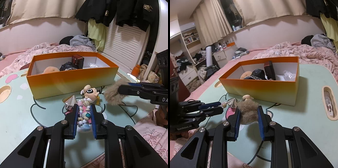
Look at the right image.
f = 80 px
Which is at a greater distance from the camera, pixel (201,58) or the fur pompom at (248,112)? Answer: pixel (201,58)
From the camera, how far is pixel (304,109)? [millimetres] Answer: 143 millimetres
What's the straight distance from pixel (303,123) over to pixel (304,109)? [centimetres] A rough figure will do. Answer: 3 centimetres
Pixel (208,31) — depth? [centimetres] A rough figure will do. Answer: 155 centimetres
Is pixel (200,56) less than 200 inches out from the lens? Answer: yes
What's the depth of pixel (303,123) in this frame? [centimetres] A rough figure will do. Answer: 12 centimetres
